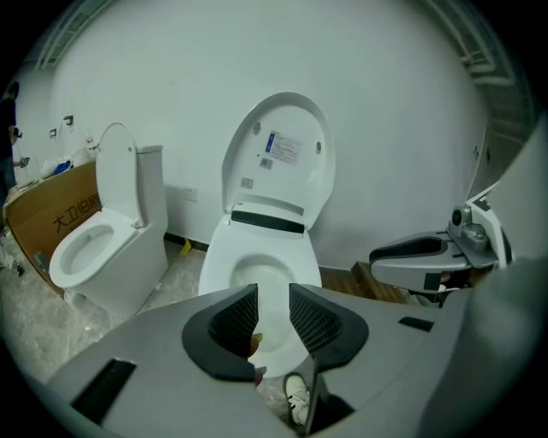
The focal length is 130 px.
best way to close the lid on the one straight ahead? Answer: Grip the lid's edge and lower it slowly, don't let it slam.
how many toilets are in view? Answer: There are two toilets.
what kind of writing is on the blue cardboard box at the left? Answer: The box is brown, with Chinese characters.
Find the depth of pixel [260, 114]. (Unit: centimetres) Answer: 41.1
